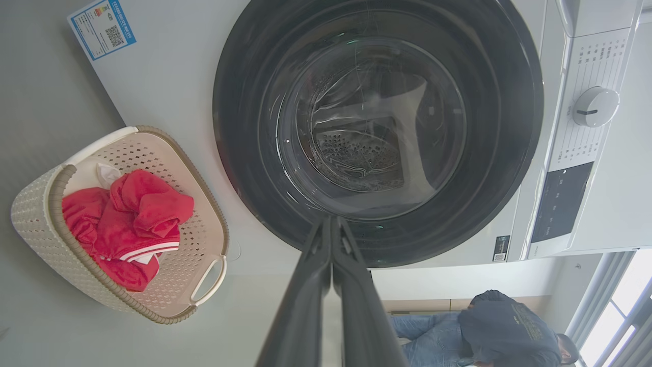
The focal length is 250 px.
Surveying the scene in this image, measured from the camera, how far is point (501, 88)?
1.042ft

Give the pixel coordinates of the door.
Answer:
[376, 127]

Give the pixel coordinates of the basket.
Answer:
(31, 224)

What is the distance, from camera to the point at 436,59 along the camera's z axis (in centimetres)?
35.2

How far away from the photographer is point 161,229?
33.2 centimetres

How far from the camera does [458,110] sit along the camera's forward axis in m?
0.381

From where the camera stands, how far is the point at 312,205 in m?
0.486

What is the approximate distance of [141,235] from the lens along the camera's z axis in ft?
1.078
